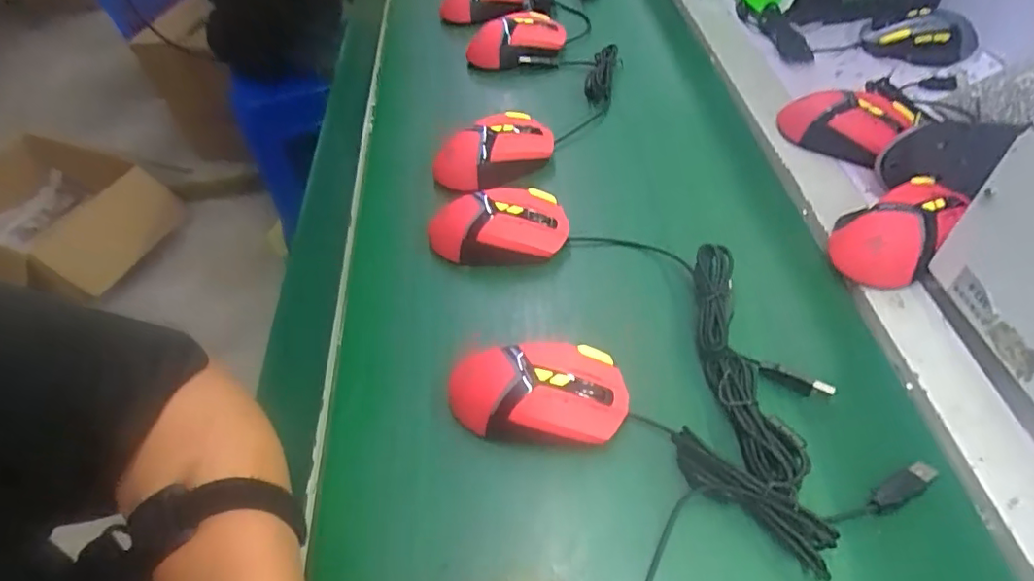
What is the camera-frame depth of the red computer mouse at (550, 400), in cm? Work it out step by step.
Edges: (447, 387), (630, 397)
Physical size parallel to the image plane ≈ 12.6 cm
Size in pixels = √((630 - 447)² + (397 - 387)²) = 183 px
Focal length ≈ 550 px
Depth = focal length × physical size / size in pixels = 550 × 12.6 / 183 = 37.9 cm
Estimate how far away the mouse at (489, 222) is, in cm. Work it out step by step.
Edges: (427, 226), (570, 226)
Physical size parallel to the image plane ≈ 12.4 cm
Size in pixels = 570 - 427 = 143 px
Depth = focal length × physical size / size in pixels = 550 × 12.4 / 143 = 47.7 cm
